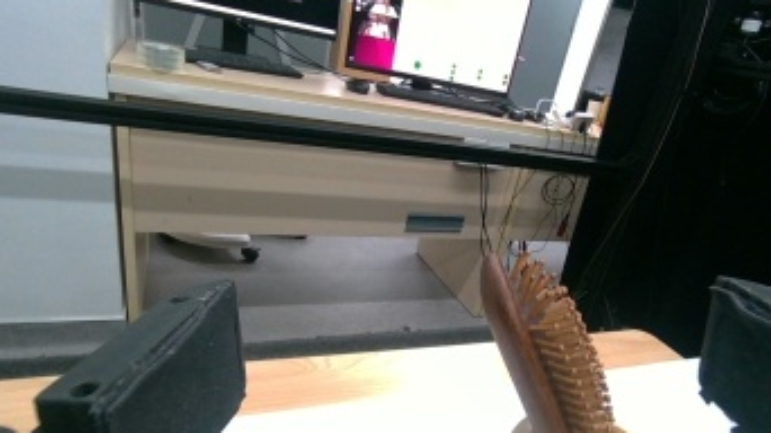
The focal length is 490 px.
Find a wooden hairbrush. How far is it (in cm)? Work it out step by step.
Pixel: (537, 325)
Opposite edges: (517, 386), (596, 353)
Span in pixels = sqrt((596 - 517)^2 + (386 - 353)^2) = 86 px
True span ≈ 4.1 cm
Distance = focal length * true span / span in pixels = 490 * 4.1 / 86 = 23.4 cm
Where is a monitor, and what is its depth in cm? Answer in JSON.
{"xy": [445, 41], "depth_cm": 167.1}
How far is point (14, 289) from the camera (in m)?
1.219
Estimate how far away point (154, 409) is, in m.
0.065
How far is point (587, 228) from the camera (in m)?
1.517
